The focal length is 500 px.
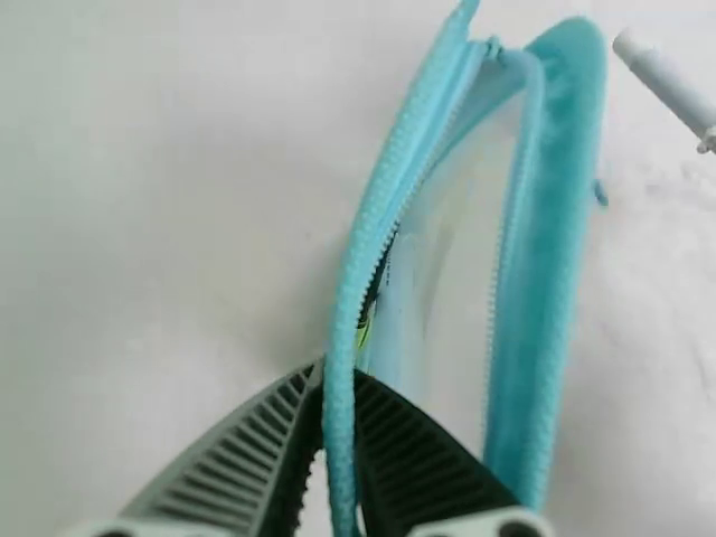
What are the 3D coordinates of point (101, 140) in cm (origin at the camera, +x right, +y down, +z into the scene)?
(-17.1, -8.7, 33.9)

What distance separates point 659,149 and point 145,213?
321 millimetres

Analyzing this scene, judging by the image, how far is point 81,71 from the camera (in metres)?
0.345

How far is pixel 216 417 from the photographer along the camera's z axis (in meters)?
0.313

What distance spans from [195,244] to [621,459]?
0.286 meters

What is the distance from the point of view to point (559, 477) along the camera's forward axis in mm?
290

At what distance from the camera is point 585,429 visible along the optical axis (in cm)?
29.1

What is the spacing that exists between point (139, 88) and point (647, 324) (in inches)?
13.85

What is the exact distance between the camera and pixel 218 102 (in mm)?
333

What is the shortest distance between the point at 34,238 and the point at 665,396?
40.4 cm

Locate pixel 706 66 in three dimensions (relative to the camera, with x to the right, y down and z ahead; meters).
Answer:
(0.211, -0.124, 0.304)

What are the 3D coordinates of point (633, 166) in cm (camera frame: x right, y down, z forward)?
(16.5, -6.3, 30.2)

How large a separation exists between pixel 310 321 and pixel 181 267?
0.298 ft

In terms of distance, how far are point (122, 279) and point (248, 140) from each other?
12.1cm

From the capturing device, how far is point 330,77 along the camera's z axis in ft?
1.072

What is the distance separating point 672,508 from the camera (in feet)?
0.928

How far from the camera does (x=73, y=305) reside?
329mm

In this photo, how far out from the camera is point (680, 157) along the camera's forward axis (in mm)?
300
